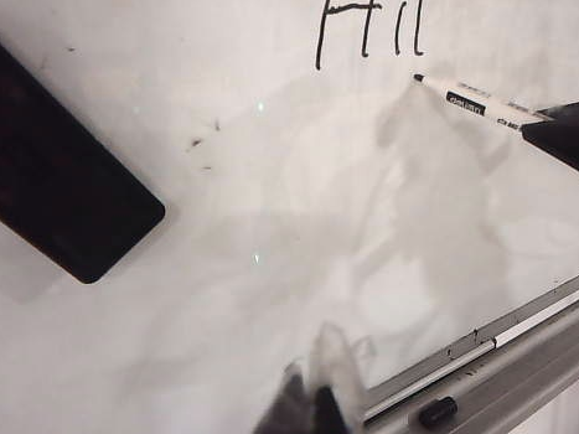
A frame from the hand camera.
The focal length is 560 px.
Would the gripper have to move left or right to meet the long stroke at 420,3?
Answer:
right
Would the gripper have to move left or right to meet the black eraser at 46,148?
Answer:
left
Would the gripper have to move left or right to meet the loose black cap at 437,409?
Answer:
right
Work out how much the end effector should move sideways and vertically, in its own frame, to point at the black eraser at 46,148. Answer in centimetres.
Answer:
12.0 centimetres left; 2.5 centimetres down
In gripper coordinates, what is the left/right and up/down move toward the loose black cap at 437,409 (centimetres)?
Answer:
7.1 centimetres right; 32.9 centimetres down
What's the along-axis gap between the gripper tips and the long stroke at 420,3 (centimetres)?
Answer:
31.2 centimetres
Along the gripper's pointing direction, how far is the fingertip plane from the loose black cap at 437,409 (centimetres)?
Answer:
25.3 centimetres
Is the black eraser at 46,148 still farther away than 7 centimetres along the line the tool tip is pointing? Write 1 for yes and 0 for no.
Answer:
1
